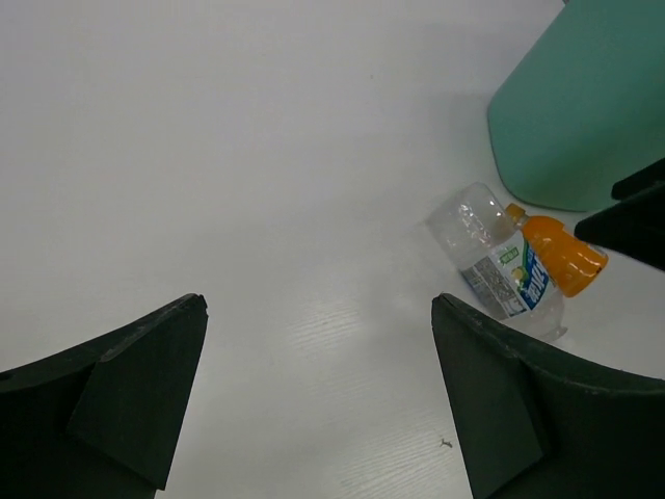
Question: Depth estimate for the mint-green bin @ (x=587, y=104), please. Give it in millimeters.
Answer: Approx. 397 millimeters

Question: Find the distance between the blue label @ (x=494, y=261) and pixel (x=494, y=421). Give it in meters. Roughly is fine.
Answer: Approx. 0.33 meters

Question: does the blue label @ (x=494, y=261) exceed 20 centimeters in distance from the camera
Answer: Yes

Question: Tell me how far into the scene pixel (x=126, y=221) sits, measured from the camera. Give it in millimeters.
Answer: Approx. 371 millimeters

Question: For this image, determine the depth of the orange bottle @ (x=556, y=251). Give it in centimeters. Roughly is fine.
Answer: Approx. 43 centimeters

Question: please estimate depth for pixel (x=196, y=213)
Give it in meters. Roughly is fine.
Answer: Approx. 0.39 meters

